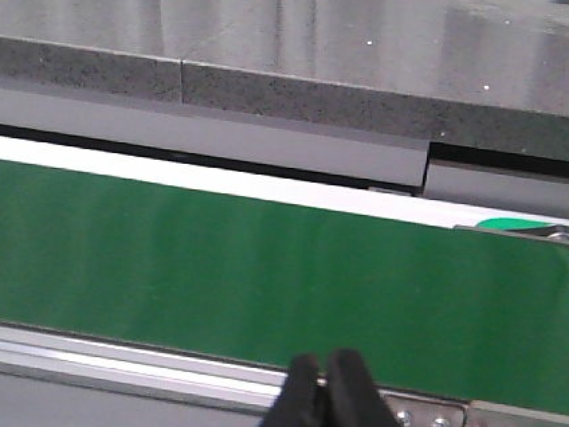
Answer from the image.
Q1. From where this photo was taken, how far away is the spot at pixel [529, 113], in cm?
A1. About 52.8 cm.

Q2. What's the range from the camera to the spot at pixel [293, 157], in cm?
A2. That's 59.8 cm.

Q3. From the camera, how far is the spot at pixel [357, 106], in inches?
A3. I'd say 21.8 in.

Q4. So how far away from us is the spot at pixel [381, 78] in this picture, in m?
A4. Roughly 0.575 m.

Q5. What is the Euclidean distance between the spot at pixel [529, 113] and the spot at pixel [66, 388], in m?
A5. It's about 0.402 m.

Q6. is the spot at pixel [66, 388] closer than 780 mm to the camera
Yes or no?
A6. Yes

